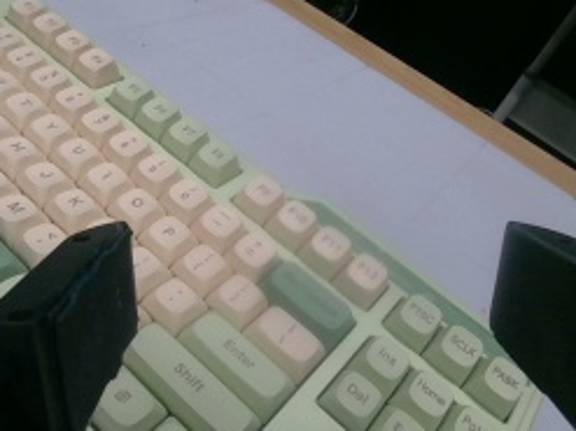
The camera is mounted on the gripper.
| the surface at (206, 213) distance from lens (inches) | 8 |
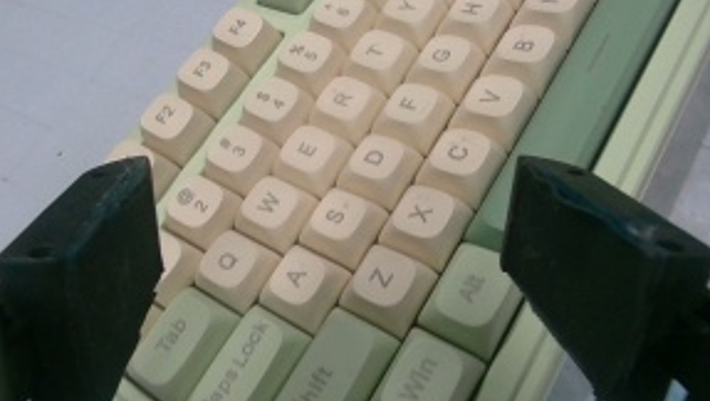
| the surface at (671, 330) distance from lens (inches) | 3 |
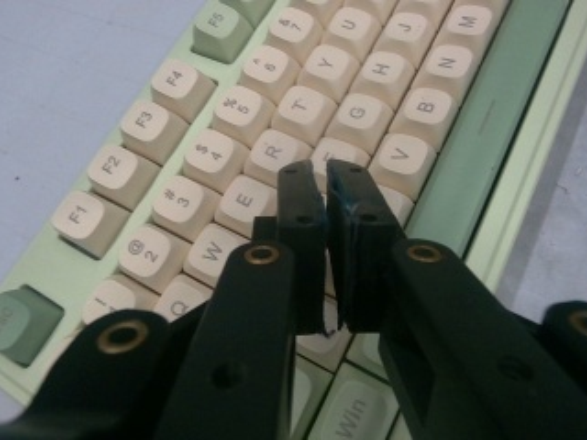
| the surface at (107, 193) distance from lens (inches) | 5 |
